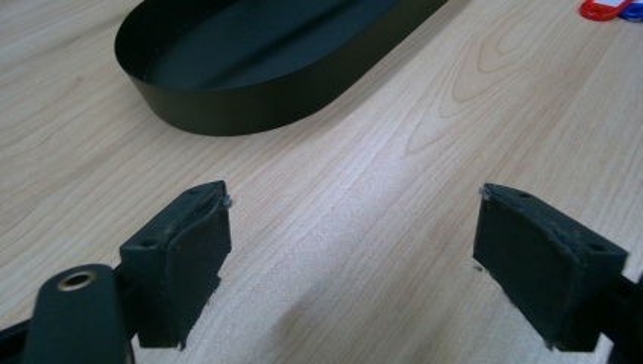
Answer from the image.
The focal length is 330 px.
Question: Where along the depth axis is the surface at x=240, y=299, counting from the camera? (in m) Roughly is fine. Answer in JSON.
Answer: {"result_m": 0.13}

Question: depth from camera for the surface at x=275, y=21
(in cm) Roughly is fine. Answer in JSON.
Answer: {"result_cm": 24}

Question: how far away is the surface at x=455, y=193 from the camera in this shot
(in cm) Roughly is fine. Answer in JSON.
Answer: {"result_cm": 14}

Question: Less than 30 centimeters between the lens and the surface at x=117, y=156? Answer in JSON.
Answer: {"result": true}

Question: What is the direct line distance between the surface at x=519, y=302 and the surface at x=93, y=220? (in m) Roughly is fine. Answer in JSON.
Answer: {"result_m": 0.18}

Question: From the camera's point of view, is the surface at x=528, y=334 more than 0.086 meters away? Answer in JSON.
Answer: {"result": true}

